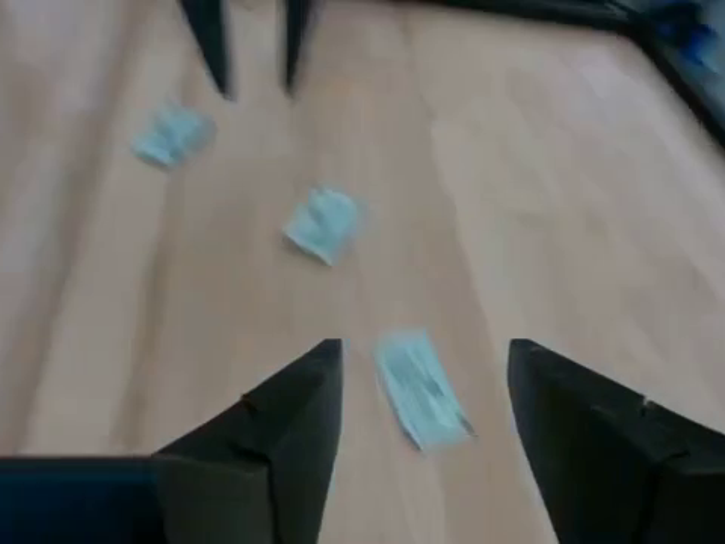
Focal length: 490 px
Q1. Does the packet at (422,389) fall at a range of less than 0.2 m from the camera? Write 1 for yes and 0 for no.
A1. 0

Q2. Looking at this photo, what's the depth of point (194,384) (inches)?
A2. Roughly 9.5 in

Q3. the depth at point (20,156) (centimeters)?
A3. Roughly 30.5 cm

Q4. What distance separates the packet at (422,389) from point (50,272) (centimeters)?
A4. Roughly 20.7 cm

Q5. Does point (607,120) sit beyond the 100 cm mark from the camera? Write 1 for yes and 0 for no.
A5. 0

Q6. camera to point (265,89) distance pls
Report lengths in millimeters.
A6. Roughly 389 mm

